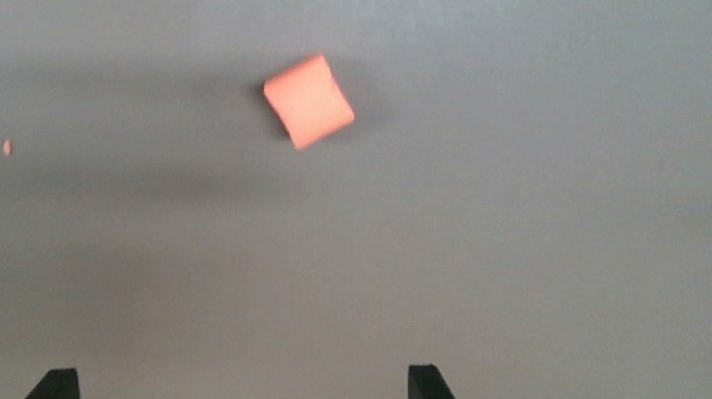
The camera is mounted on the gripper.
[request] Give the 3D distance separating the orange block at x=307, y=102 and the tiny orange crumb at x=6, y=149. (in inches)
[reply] 12.2 in
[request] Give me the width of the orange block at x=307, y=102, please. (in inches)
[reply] 2.6 in
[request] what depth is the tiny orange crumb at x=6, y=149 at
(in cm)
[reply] 56.4 cm
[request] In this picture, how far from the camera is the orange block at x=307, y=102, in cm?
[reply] 52.5 cm
